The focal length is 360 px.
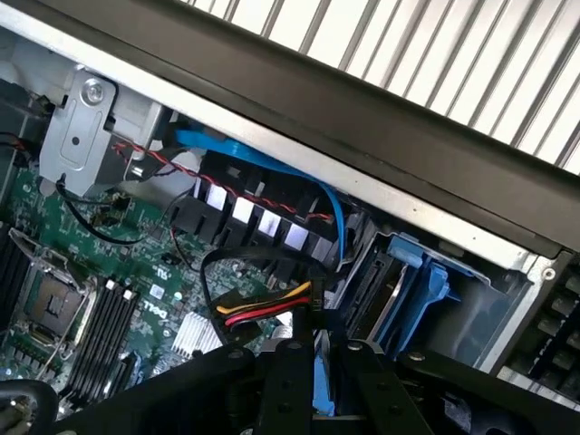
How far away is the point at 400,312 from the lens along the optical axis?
23.2 cm

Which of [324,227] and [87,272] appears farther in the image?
[87,272]

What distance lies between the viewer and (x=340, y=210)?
216 mm

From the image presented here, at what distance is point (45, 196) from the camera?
0.359 meters

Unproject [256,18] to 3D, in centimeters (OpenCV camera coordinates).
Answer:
(-3.1, -18.9, 33.0)

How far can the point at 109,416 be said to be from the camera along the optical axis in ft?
0.243

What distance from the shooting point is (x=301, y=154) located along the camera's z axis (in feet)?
0.532

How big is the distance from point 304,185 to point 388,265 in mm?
79

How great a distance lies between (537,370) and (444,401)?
26.6 cm

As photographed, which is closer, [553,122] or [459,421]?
[459,421]

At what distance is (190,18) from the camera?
166mm

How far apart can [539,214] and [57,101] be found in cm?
30.8

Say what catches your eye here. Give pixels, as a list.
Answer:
- disk [322, 390]

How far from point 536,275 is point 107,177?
0.278 meters

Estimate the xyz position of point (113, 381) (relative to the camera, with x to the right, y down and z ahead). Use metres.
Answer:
(-0.183, 0.166, 0.368)

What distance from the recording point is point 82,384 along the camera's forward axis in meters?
0.375

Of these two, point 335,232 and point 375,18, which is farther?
point 375,18

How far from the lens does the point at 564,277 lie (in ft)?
0.910
